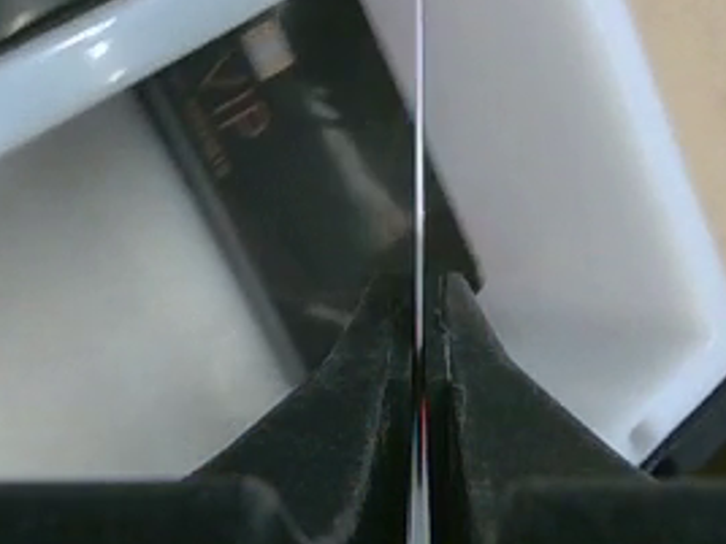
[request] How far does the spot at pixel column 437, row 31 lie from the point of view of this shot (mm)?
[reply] Close to 219 millimetres.
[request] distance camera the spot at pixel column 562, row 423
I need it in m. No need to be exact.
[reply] About 0.09 metres.
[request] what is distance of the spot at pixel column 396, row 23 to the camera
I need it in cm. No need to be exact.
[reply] Roughly 24 centimetres.
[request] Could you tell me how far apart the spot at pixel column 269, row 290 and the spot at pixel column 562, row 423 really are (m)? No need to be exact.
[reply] They're about 0.15 metres apart.
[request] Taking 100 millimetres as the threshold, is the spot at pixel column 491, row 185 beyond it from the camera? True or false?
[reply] True.
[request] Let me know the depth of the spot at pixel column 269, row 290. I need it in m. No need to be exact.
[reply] Somewhere near 0.24 metres.
